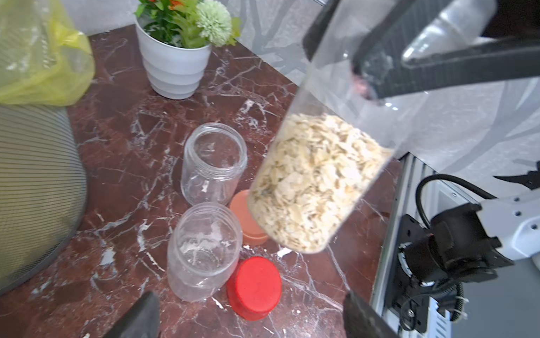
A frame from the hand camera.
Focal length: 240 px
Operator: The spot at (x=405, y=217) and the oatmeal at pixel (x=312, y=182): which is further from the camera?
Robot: The spot at (x=405, y=217)
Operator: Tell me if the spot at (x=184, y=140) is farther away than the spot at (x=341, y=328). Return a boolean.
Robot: True
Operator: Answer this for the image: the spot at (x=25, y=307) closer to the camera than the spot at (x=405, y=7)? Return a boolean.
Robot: False
